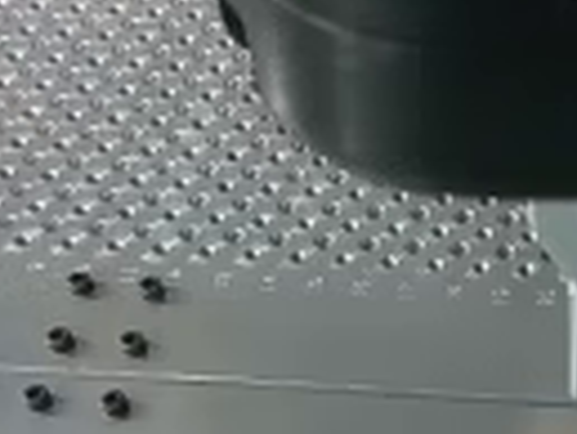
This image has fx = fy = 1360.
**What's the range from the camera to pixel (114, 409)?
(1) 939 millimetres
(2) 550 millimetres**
(2) 550 millimetres

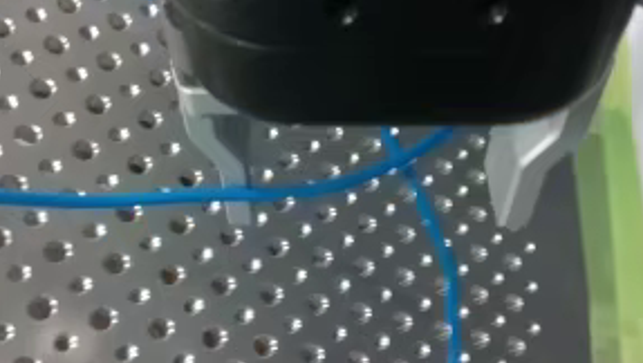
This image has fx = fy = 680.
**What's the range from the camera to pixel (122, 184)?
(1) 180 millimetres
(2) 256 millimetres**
(2) 256 millimetres

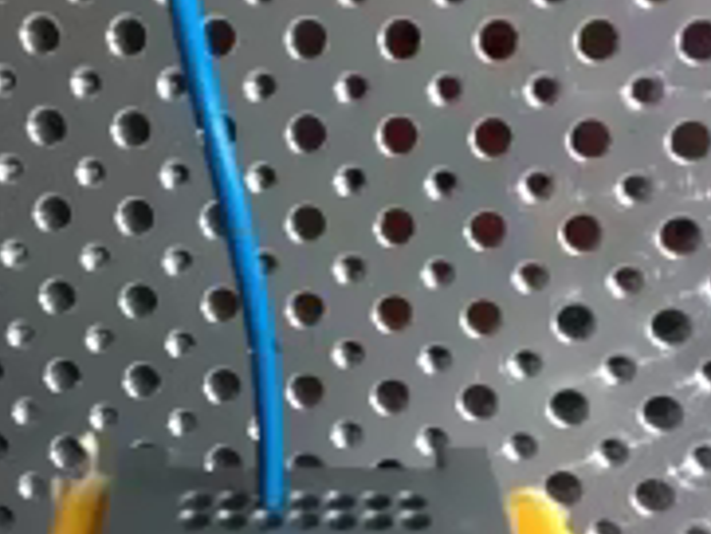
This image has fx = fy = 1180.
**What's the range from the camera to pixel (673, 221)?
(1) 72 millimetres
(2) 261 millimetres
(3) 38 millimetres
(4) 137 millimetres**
(2) 261 millimetres

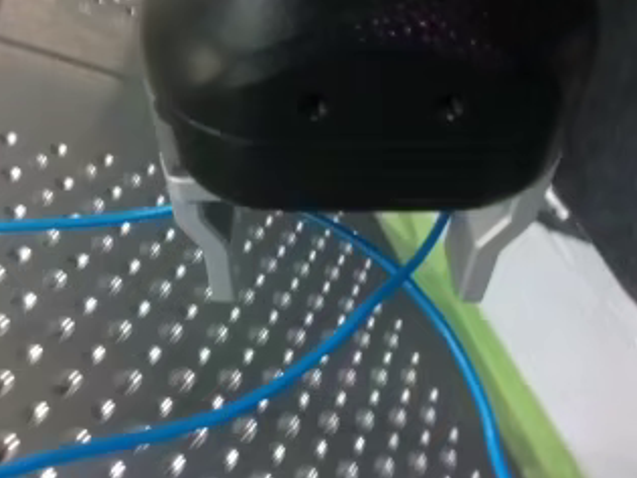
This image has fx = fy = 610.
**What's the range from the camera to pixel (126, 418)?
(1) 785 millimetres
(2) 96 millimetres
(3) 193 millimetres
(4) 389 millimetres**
(3) 193 millimetres

